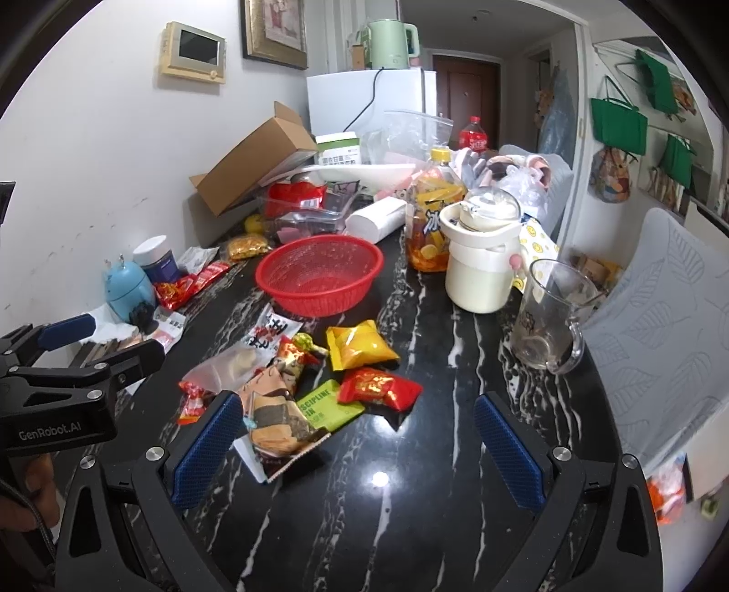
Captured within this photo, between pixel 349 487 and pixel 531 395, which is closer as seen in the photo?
pixel 349 487

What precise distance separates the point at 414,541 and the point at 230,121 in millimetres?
942

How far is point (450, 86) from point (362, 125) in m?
3.150

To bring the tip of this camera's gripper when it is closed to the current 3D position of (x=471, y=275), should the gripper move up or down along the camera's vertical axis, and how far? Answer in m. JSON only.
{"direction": "up", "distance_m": 0.081}

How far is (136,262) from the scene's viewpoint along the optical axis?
1.303 feet

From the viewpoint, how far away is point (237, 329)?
0.374 meters

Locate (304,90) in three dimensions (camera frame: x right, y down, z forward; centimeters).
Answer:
(-25.1, -102.3, 98.7)

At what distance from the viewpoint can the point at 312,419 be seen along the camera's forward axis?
9.97 inches

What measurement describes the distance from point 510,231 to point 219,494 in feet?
1.335

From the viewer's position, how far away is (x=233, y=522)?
0.176m

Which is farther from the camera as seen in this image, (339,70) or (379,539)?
(339,70)

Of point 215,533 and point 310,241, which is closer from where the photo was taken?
point 215,533

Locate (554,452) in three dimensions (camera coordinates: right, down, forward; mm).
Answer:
(60, 44, 63)

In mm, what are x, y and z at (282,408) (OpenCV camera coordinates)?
(-67, 86, 231)

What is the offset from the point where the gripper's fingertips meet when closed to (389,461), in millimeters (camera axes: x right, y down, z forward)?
(26, 98, 96)

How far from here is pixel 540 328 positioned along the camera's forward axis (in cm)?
25.1

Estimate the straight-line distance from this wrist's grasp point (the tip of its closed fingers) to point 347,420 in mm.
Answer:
146

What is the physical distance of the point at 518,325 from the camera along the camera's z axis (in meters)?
0.290

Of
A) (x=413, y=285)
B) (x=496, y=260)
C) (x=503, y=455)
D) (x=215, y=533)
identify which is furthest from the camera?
(x=413, y=285)

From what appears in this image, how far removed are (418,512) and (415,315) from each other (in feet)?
0.824

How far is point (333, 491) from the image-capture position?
0.204m

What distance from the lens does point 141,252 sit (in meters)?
0.390

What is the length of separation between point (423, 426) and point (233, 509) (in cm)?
19.8

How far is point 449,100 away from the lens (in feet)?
9.417

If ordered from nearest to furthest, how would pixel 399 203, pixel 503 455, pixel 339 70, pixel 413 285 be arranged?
1. pixel 503 455
2. pixel 413 285
3. pixel 399 203
4. pixel 339 70

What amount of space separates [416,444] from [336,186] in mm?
619

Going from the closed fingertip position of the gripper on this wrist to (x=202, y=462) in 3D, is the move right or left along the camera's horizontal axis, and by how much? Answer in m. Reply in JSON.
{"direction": "left", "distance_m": 0.053}
